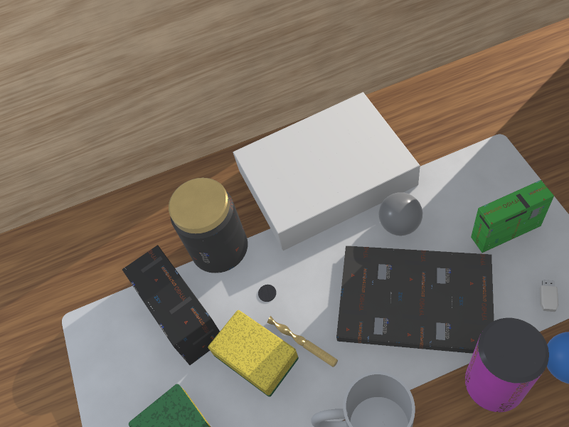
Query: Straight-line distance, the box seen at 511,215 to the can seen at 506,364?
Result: 20.7 cm
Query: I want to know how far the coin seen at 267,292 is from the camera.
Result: 78.9 cm
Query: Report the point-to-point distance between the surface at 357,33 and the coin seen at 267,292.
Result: 51.1 cm
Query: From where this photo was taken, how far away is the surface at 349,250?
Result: 79.1 cm
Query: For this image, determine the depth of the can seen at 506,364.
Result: 58.3 cm
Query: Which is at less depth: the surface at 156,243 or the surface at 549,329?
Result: the surface at 549,329
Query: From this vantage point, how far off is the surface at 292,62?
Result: 104.9 cm
